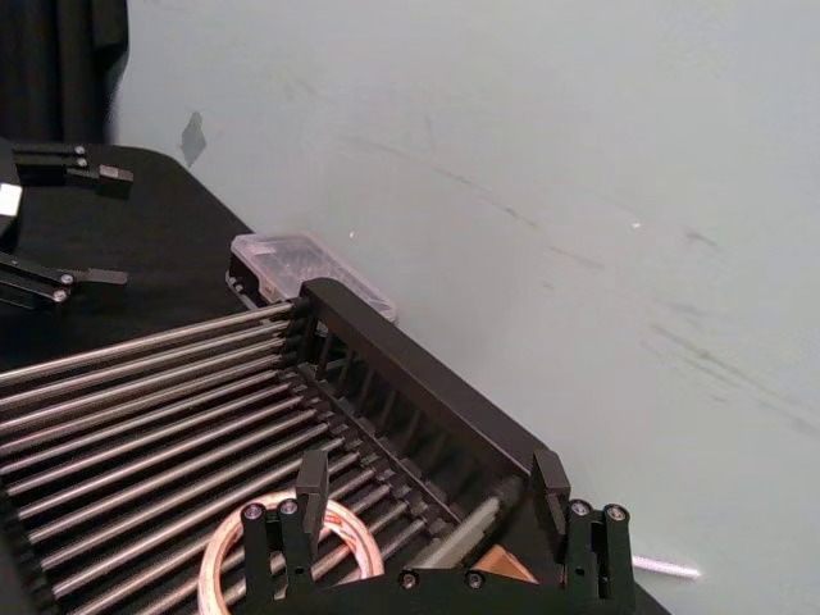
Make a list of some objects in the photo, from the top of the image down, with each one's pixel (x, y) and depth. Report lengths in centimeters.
1. black curtain: [62, 62], 76.7 cm
2. clear plastic box: [281, 264], 46.5 cm
3. black metal roller rack: [119, 464], 29.8 cm
4. copper tape roll: [340, 520], 28.9 cm

